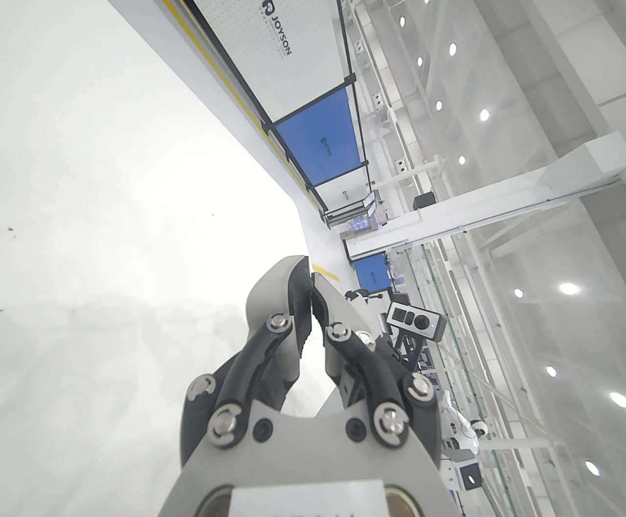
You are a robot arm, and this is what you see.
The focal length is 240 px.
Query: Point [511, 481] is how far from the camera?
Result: About 366.5 centimetres.
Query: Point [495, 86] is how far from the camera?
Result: About 284.7 centimetres.
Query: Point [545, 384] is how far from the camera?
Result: About 322.7 centimetres.
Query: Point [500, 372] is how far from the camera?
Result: About 403.8 centimetres.
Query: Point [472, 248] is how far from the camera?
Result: About 391.1 centimetres.
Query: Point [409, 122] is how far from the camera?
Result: About 467.5 centimetres.
